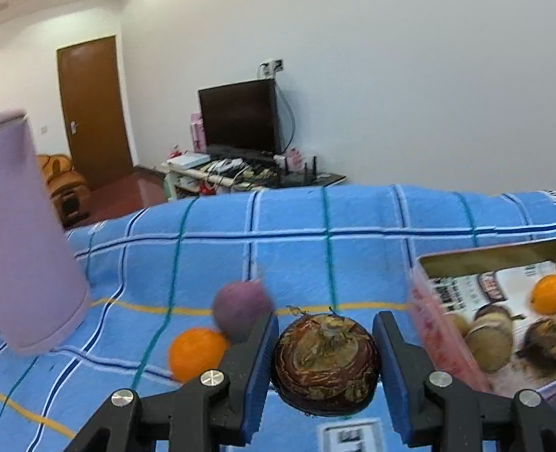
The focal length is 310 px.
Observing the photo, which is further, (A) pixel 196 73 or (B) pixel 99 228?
(A) pixel 196 73

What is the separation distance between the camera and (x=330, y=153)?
1.623m

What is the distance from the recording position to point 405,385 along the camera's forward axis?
7.1 cm

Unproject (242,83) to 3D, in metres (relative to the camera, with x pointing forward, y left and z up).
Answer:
(1.706, 0.235, 0.853)

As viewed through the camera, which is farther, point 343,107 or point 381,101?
point 343,107

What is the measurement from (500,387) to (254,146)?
1.819m

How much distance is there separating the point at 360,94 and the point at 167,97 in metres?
2.183

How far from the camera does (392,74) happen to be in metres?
1.192

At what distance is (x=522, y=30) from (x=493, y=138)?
48.0 centimetres

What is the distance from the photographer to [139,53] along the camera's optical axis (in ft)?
9.866

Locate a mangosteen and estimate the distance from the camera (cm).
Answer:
(326, 361), 9.2 cm

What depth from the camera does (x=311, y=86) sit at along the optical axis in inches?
60.64

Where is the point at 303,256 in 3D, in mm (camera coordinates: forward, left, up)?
(296, -24, -29)

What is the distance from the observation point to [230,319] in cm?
21.4

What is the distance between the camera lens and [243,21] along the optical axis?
1705 mm

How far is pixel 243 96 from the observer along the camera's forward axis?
1.740 metres

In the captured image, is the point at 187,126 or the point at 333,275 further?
the point at 187,126

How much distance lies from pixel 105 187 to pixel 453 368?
453.2cm
